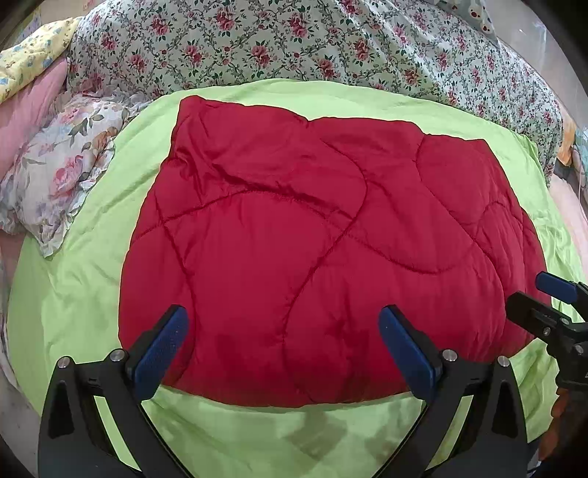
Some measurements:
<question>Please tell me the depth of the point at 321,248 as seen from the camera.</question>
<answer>15.2 cm</answer>
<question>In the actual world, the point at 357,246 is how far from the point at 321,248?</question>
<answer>2.6 cm</answer>
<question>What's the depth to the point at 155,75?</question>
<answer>35.8 cm</answer>
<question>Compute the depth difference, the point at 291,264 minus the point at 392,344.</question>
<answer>6.0 cm</answer>
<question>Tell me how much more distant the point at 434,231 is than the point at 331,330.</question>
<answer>2.5 cm</answer>
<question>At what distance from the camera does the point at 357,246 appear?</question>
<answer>15.2 cm</answer>
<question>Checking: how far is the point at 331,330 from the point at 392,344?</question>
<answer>4.8 cm</answer>
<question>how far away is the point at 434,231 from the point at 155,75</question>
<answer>59.9 cm</answer>
